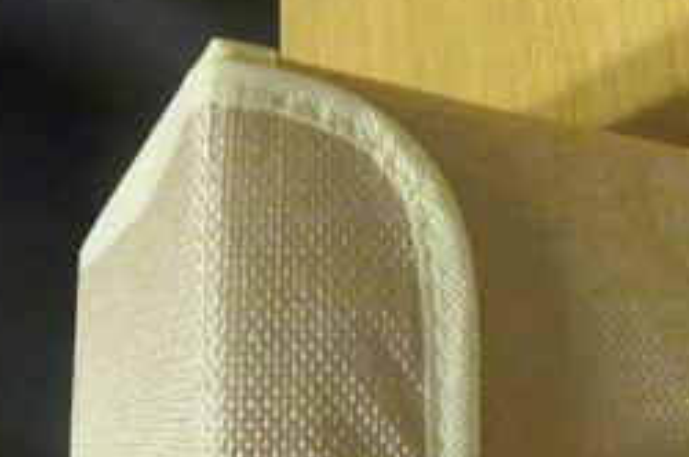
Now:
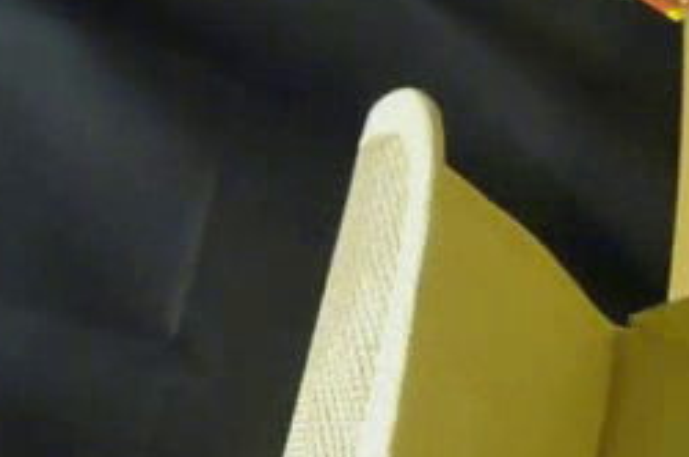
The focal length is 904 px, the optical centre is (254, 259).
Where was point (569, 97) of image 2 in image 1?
[210, 17]
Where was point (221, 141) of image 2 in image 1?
out of view
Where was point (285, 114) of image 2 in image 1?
out of view
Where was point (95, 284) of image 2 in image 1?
out of view
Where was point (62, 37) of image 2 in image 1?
out of view
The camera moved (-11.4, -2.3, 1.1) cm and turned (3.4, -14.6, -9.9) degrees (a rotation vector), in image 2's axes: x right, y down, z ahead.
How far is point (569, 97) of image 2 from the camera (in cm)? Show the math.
Match in image 1: (210, 17)
Lens distortion: too large to triangulate
Estimated depth ≈ 98.6 cm
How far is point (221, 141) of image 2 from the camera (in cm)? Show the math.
Match in image 1: out of view, so can't triangulate
Estimated depth ≈ 98.3 cm
